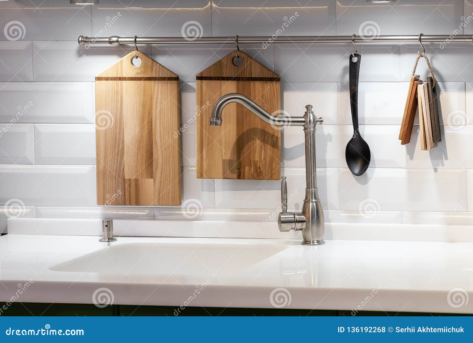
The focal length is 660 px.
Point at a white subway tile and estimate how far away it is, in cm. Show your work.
Pixel: (274, 190)
Endpoints: (215, 195), (337, 185)
Span in the image = √((337 - 215)² + (195 - 185)²) = 122 px
Actual span ≈ 29.9 cm
Distance from the camera = focal length · actual span / span in the image = 660 · 29.9 / 122 = 161.8 cm
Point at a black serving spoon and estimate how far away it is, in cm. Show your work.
Pixel: (356, 142)
Endpoints: (353, 53), (358, 176)
Span in the image = √((358 - 353)² + (176 - 53)²) = 123 px
Actual span ≈ 28.9 cm
Distance from the camera = focal length · actual span / span in the image = 660 · 28.9 / 123 = 155.1 cm
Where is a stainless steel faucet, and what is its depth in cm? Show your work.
Pixel: (312, 196)
Endpoints: (241, 94), (323, 242)
Span in the image = √((323 - 241)² + (242 - 94)²) = 169 px
Actual span ≈ 38.8 cm
Distance from the camera = focal length · actual span / span in the image = 660 · 38.8 / 169 = 151.5 cm
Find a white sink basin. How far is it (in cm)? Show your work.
Pixel: (171, 257)
Endpoints: (49, 269), (286, 246)
Span in the image = √((286 - 49)² + (269 - 246)²) = 238 px
Actual span ≈ 55.9 cm
Distance from the camera = focal length · actual span / span in the image = 660 · 55.9 / 238 = 155.0 cm
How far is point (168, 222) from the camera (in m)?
1.63
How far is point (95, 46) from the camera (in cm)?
163.2
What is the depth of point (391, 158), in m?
1.57
